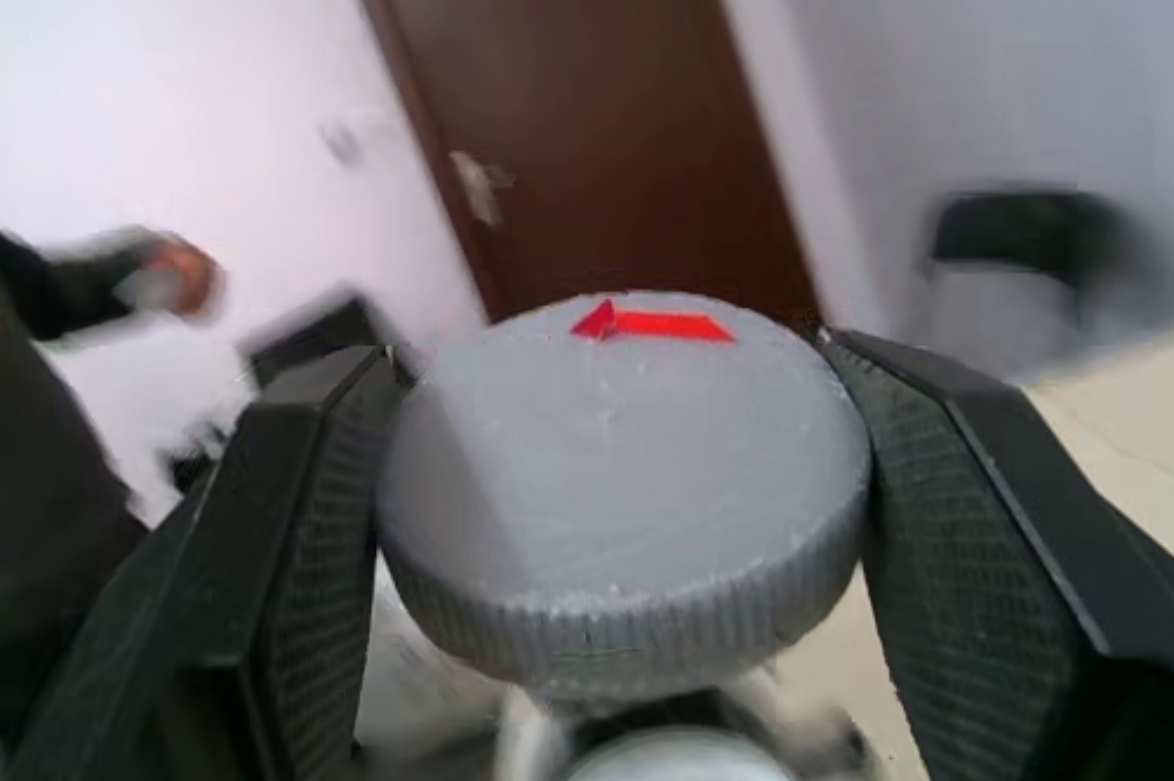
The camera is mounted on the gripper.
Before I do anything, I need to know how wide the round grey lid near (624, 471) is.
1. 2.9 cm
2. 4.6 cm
2
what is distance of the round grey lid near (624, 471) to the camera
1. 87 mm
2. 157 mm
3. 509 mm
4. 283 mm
1
